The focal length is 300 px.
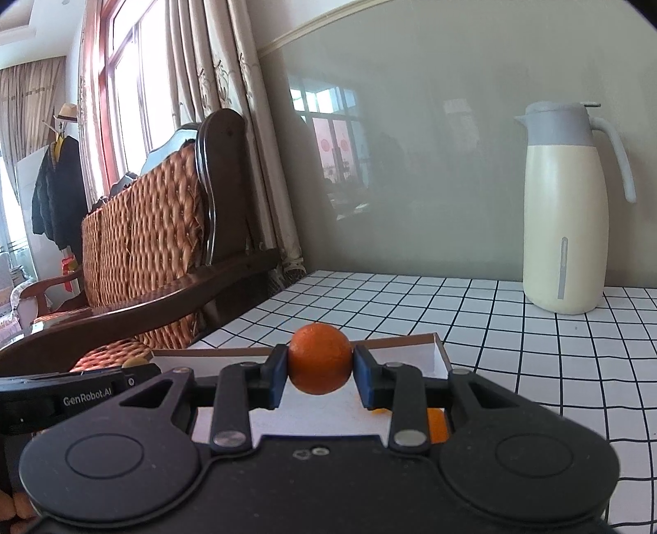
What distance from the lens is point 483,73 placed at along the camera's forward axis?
14.28 inches

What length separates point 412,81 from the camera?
43.8 cm

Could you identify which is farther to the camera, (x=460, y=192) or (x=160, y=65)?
(x=160, y=65)

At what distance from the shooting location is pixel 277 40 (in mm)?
545

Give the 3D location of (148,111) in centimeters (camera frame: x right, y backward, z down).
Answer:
(-81.0, -110.3, -78.6)

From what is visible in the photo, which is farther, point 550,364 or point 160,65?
point 160,65

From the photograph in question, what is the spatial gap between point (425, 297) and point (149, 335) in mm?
779

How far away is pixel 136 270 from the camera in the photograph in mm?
817

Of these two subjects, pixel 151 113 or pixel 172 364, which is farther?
pixel 151 113

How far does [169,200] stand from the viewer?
651mm

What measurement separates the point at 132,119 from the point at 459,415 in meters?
1.819

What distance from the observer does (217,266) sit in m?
0.566

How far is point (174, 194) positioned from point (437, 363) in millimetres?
644

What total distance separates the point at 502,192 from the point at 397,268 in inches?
9.90

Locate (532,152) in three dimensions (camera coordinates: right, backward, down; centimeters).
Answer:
(26.3, -29.4, -15.9)

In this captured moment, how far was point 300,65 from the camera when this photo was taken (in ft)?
1.793

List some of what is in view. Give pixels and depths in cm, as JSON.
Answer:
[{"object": "checked tablecloth", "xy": [513, 321], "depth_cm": 33.1}, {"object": "orange", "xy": [319, 357], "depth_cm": 12.6}, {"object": "cream thermos jug", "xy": [565, 214], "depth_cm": 27.1}]

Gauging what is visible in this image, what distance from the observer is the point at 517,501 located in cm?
3.4
